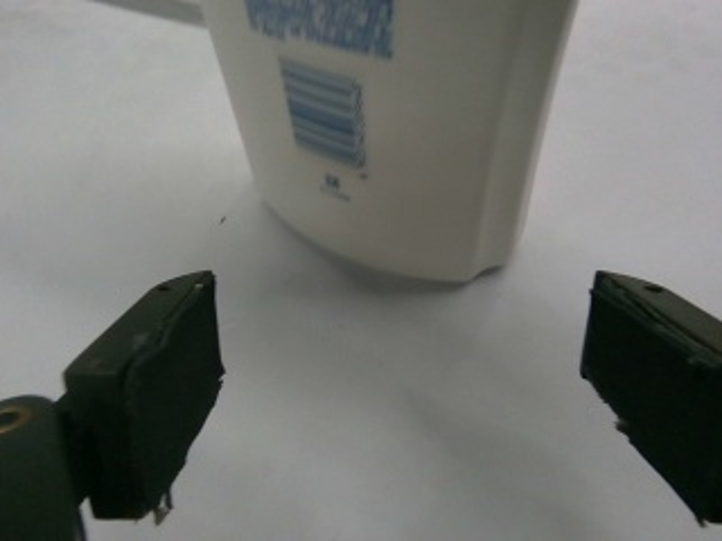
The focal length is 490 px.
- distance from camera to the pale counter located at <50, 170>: 21 cm.
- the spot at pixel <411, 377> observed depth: 15 cm.
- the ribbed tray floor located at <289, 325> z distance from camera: Not in view.
